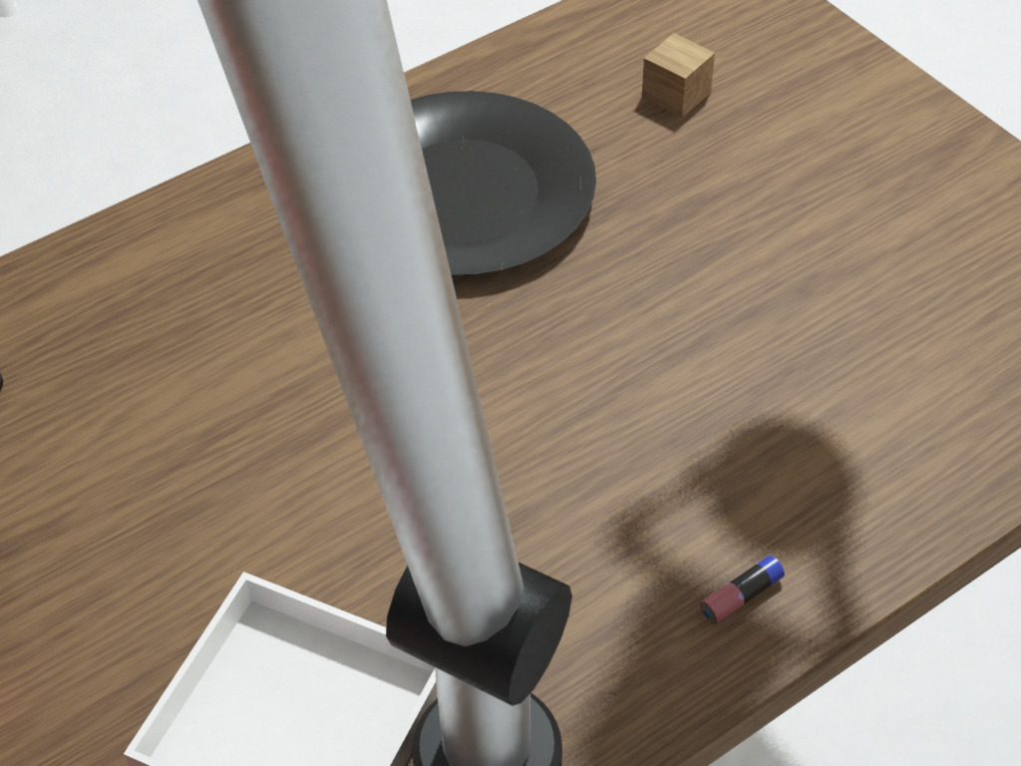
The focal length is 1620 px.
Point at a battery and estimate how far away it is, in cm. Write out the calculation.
Location: (742, 589)
Endpoints: (704, 615), (780, 564)
Apparent size = √((780 - 704)² + (615 - 564)²) = 92 px
Physical size ≈ 5.2 cm
Distance from the camera = focal length · physical size / apparent size = 1620 · 5.2 / 92 = 91.6 cm
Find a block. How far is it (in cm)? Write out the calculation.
Location: (677, 75)
Endpoints: (661, 107), (693, 42)
Apparent size = √((693 - 661)² + (107 - 42)²) = 72 px
Physical size ≈ 5.0 cm
Distance from the camera = focal length · physical size / apparent size = 1620 · 5.0 / 72 = 112.5 cm
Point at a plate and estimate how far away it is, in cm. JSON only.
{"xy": [502, 178], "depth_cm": 111.2}
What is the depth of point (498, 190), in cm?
110.5
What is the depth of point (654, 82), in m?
1.151
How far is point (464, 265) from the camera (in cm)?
104.6
